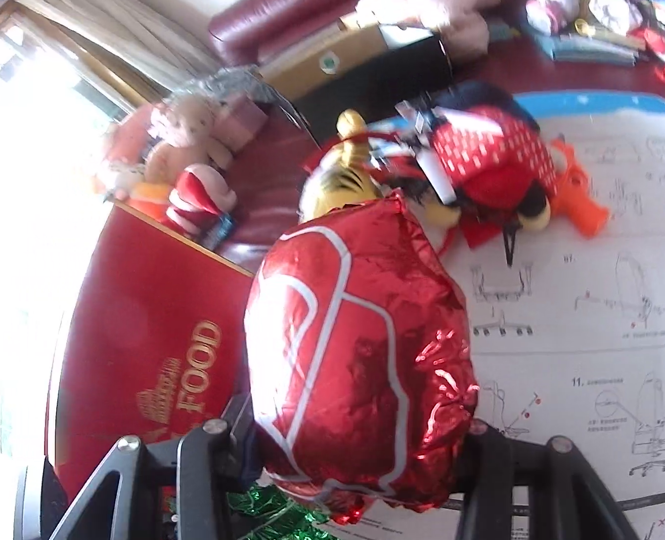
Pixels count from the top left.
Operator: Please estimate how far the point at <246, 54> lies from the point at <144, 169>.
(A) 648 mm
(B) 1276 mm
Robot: A
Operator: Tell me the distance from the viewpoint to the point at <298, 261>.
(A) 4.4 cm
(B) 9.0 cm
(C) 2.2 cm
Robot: B
